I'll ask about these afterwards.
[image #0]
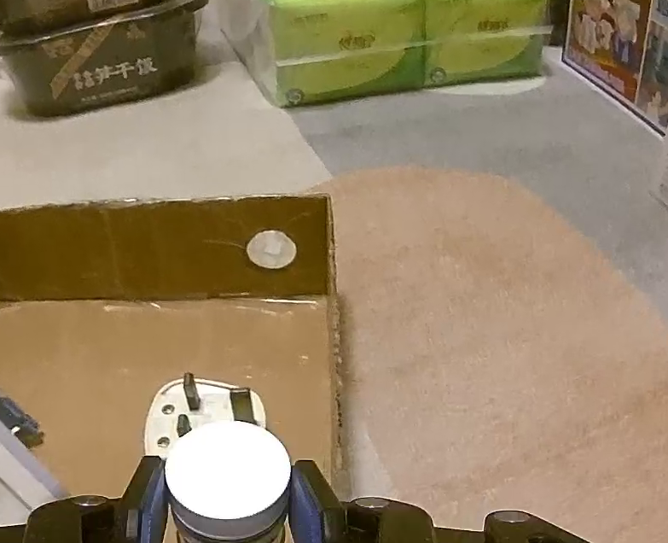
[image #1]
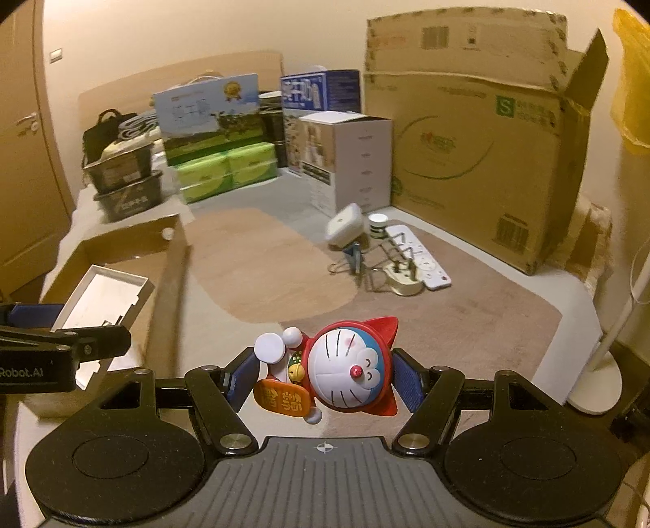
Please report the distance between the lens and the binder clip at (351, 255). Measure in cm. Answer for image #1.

roughly 39.6 cm

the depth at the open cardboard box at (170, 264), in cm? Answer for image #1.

roughly 37.2 cm

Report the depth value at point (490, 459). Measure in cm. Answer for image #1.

roughly 4.6 cm

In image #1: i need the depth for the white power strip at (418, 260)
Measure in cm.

roughly 41.8 cm

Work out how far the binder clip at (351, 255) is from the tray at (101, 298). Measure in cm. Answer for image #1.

roughly 29.8 cm

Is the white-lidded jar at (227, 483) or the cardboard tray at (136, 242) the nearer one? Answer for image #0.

the white-lidded jar

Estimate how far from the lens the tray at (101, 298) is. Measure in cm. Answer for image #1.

roughly 18.1 cm

